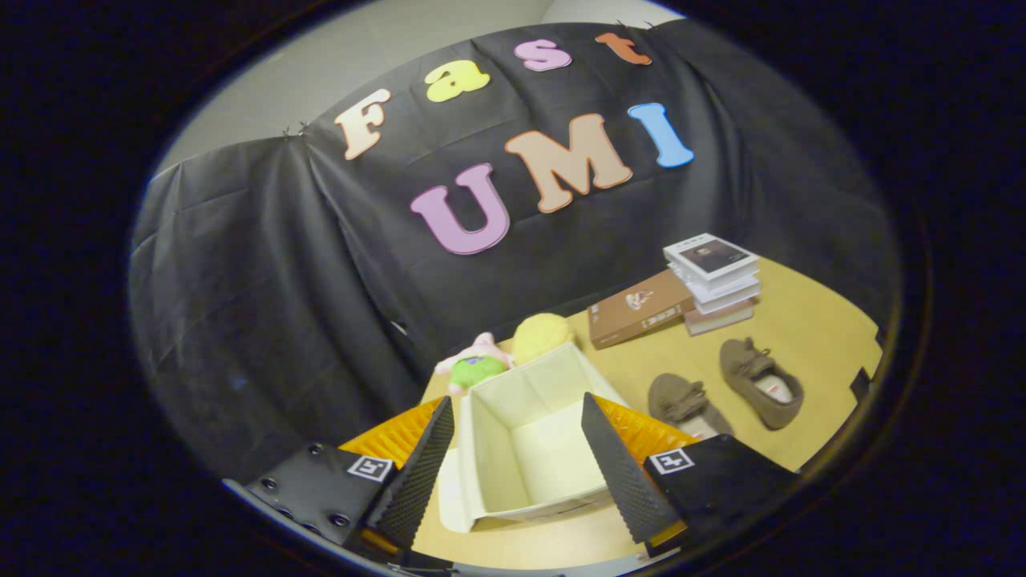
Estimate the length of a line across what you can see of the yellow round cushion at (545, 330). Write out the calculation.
True size ≈ 15.9 cm
Opposite edges: (511, 347), (568, 320)
Size in pixels = sqrt((568 - 511)^2 + (347 - 320)^2) = 63 px
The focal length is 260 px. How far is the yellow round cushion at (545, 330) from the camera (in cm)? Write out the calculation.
Distance = focal length * true size / size in pixels = 260 * 15.9 / 63 = 65.6 cm
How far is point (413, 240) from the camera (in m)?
0.874
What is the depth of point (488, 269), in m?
0.917
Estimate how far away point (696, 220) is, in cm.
78.6
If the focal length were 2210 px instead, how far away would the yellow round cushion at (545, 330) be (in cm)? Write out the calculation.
Distance = focal length * true size / size in pixels = 2210 * 15.9 / 63 = 557.8 cm
